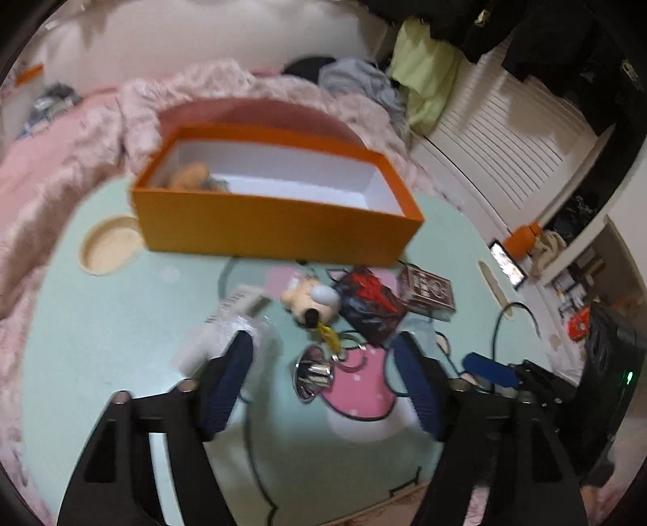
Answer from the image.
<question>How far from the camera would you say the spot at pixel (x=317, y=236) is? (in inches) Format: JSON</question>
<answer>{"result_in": 7.6}</answer>
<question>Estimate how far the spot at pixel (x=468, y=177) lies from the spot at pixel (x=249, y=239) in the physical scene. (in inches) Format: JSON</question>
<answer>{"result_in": 32.7}</answer>
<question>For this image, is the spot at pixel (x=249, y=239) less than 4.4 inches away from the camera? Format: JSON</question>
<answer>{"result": false}</answer>
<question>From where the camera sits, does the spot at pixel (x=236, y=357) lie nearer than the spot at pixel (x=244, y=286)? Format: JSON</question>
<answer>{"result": true}</answer>
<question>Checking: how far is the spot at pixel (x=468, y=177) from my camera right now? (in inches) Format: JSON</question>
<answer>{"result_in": 28.1}</answer>
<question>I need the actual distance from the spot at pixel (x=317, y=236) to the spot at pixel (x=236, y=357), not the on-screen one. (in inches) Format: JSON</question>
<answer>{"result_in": 4.8}</answer>
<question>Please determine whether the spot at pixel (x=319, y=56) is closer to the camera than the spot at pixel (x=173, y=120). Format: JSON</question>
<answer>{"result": false}</answer>
